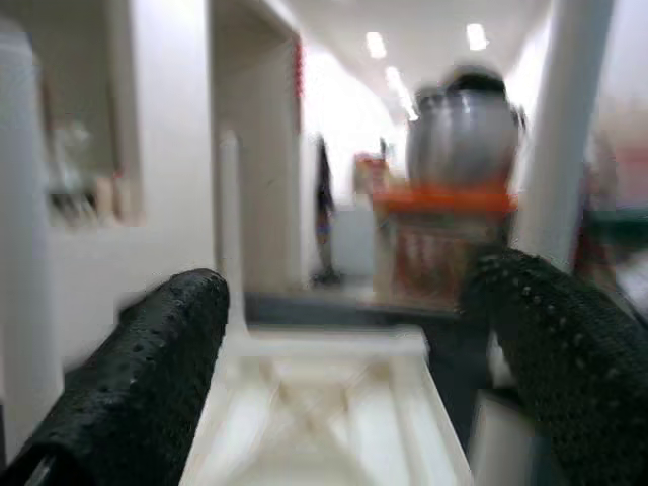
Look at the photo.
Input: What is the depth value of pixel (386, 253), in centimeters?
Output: Approximately 100.3 centimeters.
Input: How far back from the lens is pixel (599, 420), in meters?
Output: 0.060 meters, roughly.
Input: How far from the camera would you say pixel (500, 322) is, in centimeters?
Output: Close to 8.5 centimeters.
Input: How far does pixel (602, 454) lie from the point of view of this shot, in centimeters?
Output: Approximately 6.1 centimeters.
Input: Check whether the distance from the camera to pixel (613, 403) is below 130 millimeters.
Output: yes
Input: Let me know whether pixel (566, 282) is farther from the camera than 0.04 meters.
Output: yes
